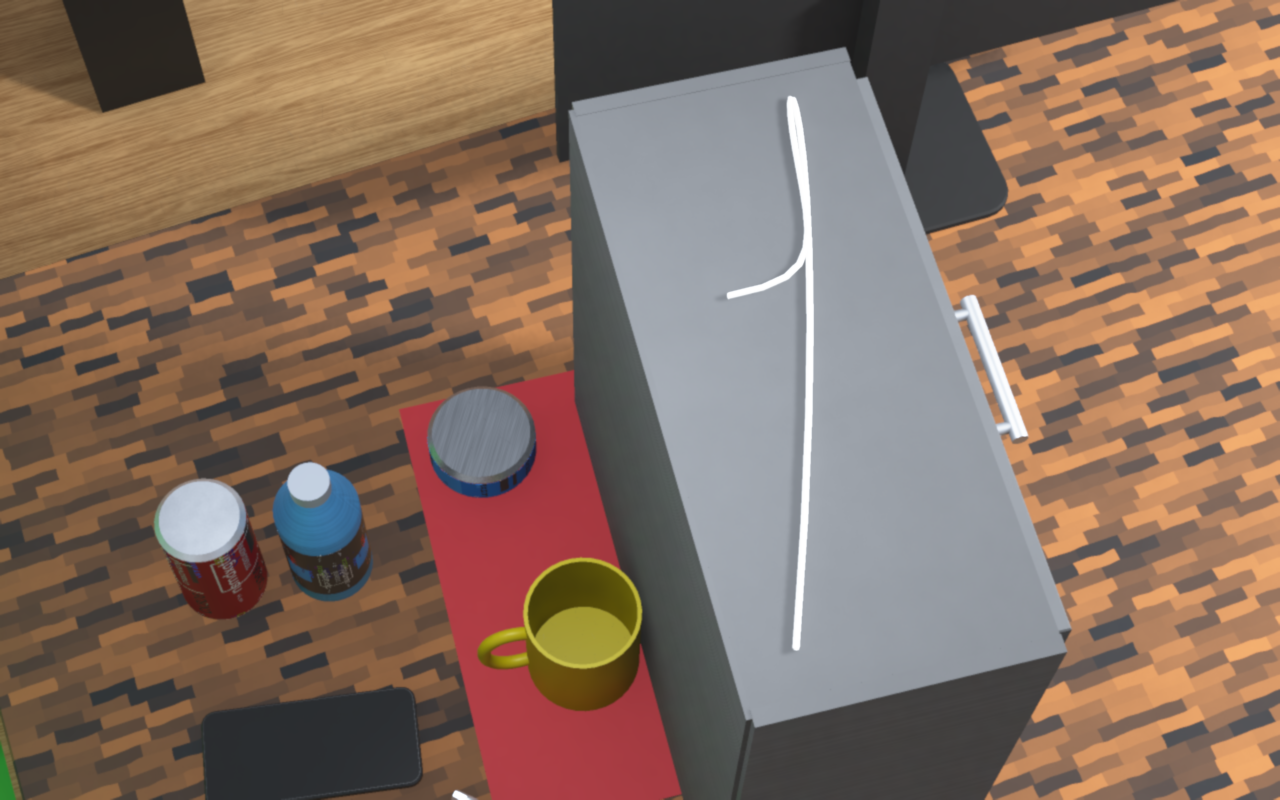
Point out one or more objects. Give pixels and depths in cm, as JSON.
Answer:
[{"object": "can", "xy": [211, 548], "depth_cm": 153.2}]

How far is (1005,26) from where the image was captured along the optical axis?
5.618 feet

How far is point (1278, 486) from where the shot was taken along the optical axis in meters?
1.70

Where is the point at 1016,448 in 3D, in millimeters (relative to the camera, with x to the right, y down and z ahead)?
(302, 39, 1716)

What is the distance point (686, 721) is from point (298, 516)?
0.32 m

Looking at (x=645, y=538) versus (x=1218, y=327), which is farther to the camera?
(x=1218, y=327)

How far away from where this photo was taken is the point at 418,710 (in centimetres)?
160.7

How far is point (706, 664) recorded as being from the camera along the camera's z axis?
1.29 m

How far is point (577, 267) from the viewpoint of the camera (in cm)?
150.4

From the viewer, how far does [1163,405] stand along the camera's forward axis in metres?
1.74

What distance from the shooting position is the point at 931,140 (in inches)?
72.32

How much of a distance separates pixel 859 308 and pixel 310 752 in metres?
0.57

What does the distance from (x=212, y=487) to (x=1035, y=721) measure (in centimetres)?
63.7

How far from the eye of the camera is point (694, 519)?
4.055 ft

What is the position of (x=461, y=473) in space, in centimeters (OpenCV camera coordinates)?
(-13.8, 5.7, 165.7)

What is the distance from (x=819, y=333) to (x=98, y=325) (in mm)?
718

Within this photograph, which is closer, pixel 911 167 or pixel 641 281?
pixel 641 281

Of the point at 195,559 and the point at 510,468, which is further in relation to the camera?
the point at 510,468
